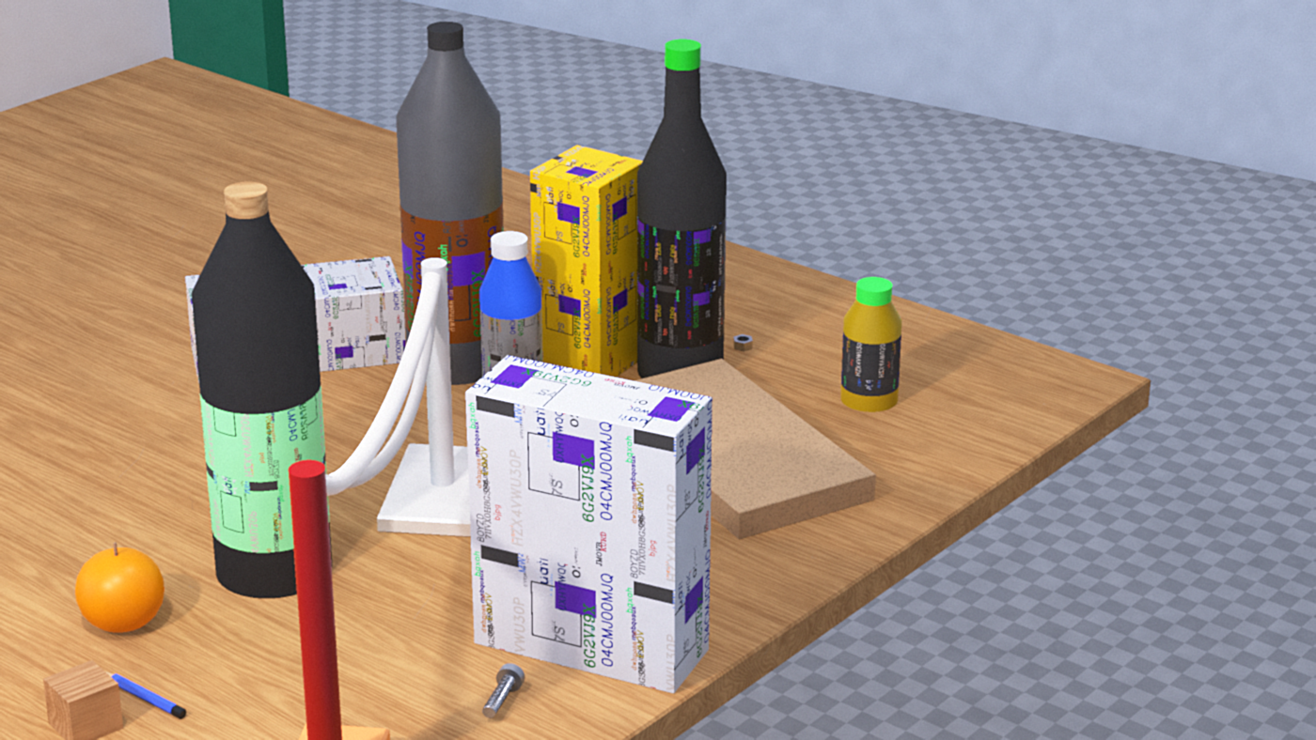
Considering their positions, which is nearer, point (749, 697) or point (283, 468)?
point (283, 468)

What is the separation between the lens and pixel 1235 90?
4.73 metres

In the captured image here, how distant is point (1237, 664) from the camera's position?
10.698 ft

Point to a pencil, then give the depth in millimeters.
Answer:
[149,696], 1760 millimeters

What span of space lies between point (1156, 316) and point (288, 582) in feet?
8.43

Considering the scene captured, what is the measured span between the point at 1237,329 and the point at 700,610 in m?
2.54

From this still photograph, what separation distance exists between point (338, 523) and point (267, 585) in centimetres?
12.0

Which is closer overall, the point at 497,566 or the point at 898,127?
the point at 497,566

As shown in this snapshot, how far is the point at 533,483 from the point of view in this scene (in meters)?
1.75

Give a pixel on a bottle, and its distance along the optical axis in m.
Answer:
(449,189), 2.122 m

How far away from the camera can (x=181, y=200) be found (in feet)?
8.44

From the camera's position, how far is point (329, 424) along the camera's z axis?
2137 millimetres

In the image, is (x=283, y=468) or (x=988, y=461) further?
(x=988, y=461)

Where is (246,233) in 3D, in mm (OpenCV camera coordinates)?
(-290, -96, 1786)

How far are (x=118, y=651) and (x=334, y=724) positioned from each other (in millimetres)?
261

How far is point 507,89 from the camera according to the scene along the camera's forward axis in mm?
5151

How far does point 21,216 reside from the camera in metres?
2.53

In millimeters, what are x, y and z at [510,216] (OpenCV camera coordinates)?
(-147, -154, 2538)

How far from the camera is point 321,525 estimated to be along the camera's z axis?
1570 millimetres
